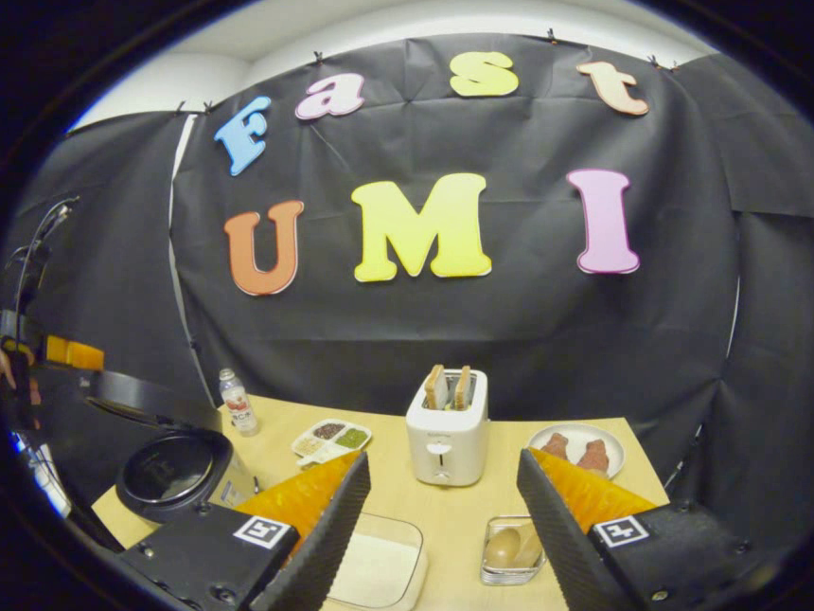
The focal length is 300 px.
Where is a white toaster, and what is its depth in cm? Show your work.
Location: (446, 432)
Opposite edges: (407, 428), (486, 428)
Size in the image = 486 - 407 = 79 px
Physical size ≈ 12.8 cm
Depth = focal length × physical size / size in the image = 300 × 12.8 / 79 = 48.6 cm
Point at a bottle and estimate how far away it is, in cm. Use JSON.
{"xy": [231, 386], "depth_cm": 60.2}
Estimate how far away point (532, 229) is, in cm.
68.9
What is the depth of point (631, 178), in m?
0.583
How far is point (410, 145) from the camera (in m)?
0.679
